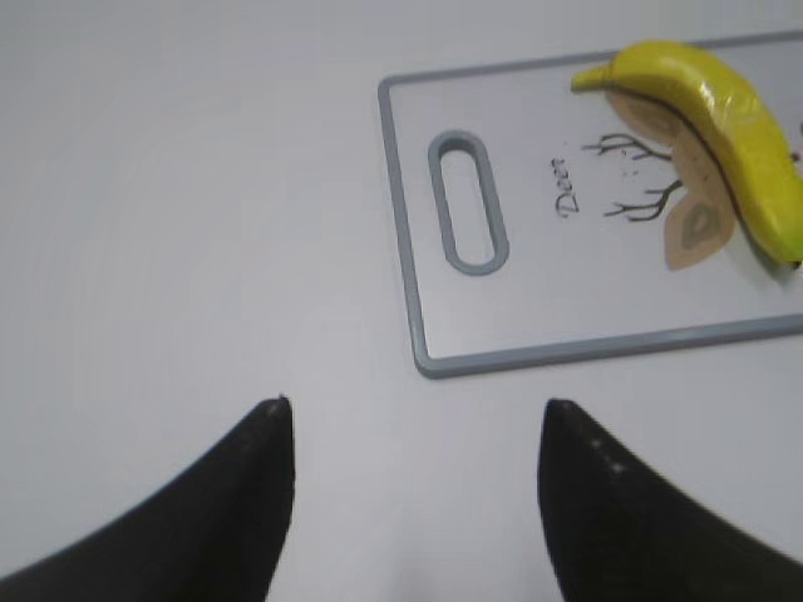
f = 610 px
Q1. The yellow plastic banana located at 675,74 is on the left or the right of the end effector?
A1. right

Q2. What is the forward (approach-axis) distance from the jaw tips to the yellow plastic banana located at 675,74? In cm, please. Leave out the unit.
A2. 32.5

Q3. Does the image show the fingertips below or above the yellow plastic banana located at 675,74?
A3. below

